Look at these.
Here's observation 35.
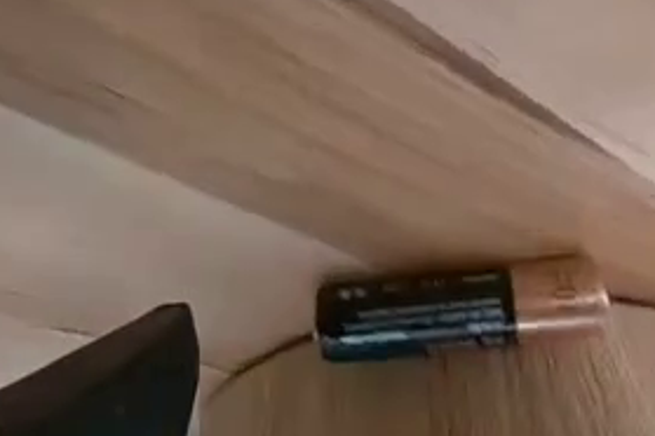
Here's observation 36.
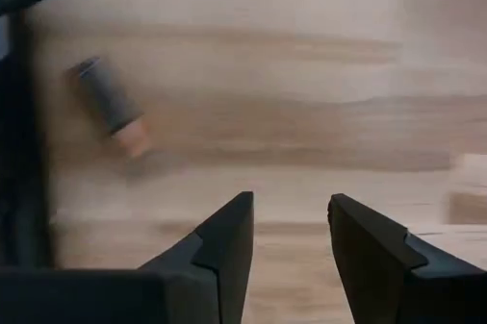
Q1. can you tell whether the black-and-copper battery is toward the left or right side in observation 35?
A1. Right.

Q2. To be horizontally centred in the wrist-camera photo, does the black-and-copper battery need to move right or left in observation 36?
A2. Right.

